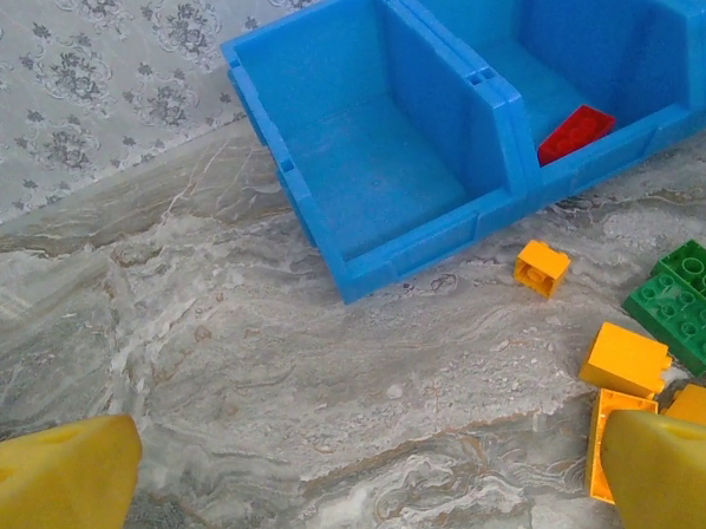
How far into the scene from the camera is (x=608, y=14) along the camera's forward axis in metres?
0.364

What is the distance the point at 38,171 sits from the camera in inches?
19.71

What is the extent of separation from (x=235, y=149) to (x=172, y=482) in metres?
0.325

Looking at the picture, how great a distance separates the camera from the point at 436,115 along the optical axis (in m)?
0.391

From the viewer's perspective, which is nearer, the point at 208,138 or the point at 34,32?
the point at 34,32

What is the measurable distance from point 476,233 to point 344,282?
10.7cm

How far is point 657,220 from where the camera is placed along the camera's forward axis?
1.175 ft

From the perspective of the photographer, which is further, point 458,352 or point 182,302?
point 182,302

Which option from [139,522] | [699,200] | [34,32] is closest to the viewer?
[139,522]

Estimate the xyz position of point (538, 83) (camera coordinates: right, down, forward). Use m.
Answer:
(0.185, -0.180, 0.455)

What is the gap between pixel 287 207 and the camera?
1.442 feet

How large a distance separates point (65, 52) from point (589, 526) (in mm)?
557

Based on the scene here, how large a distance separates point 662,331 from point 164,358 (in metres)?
0.369

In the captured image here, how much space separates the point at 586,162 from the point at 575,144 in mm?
57

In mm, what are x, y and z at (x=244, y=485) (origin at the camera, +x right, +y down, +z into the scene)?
(-74, 151, 315)

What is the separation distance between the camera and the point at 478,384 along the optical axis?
320 millimetres

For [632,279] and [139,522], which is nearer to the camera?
[139,522]

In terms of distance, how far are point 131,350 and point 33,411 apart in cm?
8.9

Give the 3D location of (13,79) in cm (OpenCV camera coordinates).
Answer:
(-31.3, -17.0, 42.8)

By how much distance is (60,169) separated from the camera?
1.670 feet

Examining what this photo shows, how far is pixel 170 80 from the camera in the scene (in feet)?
1.586

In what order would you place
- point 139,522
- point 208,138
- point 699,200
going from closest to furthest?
1. point 139,522
2. point 699,200
3. point 208,138

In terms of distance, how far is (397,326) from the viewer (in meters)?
0.354
